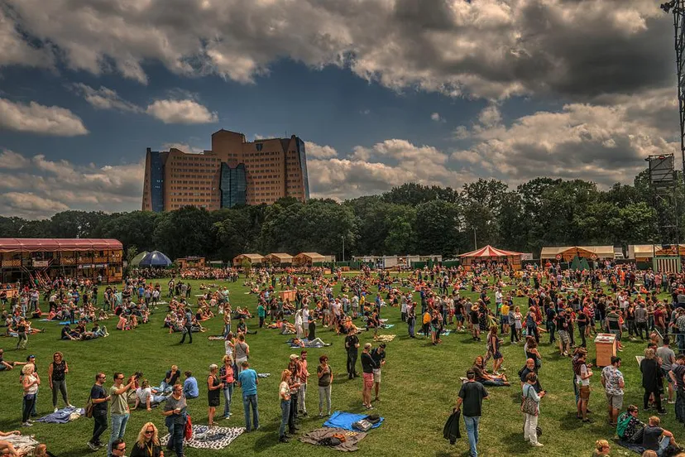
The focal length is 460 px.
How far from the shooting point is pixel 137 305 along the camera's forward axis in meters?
28.6

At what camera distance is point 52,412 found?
462 inches

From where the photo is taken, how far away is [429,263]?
60.6m

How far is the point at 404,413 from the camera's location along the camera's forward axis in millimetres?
11492

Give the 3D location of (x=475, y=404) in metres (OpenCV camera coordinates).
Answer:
(2.50, 3.30, 8.70)

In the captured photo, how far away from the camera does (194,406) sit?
40.0 ft

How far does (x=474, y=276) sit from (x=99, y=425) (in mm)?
35976

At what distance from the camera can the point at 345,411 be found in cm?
1168

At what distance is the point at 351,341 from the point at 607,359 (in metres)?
7.93

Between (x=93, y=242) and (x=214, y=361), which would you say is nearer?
(x=214, y=361)

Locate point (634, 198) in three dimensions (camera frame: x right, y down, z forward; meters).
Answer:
(44.91, -4.65, 71.31)

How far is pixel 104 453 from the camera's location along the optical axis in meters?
9.55

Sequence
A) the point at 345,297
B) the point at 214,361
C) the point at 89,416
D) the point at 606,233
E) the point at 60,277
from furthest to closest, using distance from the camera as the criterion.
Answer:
the point at 606,233 → the point at 60,277 → the point at 345,297 → the point at 214,361 → the point at 89,416

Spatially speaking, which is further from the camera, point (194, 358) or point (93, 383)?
point (194, 358)

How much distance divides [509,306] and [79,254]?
48.4 metres

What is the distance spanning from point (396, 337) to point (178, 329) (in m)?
10.8

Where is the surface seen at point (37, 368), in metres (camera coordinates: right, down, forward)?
(-10.67, 4.91, 16.20)

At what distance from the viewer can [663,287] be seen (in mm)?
29812

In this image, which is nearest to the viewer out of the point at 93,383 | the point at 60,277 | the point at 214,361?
the point at 93,383

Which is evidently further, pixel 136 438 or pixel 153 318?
pixel 153 318

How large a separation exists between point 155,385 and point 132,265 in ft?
181

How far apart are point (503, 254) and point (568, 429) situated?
42.1 meters

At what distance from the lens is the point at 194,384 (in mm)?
11930
